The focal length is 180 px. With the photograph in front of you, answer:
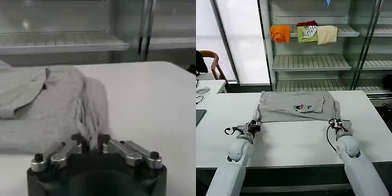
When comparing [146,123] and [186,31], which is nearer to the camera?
[146,123]

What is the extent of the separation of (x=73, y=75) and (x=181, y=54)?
1.430 meters

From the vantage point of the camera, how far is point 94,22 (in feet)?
4.276

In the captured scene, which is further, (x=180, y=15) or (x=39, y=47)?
(x=180, y=15)

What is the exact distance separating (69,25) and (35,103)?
113.4 cm

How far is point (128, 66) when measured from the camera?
445mm

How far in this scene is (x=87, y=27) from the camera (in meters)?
1.304

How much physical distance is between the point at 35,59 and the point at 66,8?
1.399ft

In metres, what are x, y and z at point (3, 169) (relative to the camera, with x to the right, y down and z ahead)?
(-0.095, 0.072, 0.168)

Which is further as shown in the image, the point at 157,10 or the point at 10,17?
the point at 157,10

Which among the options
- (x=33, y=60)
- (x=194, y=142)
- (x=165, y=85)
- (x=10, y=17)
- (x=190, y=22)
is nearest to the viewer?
(x=194, y=142)

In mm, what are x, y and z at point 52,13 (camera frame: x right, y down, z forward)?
(-318, -586, 1214)

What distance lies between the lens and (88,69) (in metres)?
0.411

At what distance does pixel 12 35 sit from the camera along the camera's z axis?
1109 mm

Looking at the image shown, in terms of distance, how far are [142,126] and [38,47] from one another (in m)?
0.834

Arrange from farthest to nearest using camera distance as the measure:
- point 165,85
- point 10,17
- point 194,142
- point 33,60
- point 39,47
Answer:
point 33,60
point 10,17
point 39,47
point 165,85
point 194,142

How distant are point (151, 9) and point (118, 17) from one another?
39.3 centimetres

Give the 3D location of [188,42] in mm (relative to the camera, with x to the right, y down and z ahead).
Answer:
(540, -331, 1088)

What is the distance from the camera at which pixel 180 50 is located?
151.9 centimetres

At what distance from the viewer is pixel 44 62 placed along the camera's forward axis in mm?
1327

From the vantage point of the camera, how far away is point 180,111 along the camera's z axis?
0.923 ft

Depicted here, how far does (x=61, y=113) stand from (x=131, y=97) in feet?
0.415

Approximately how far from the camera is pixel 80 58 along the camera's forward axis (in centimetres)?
137.1
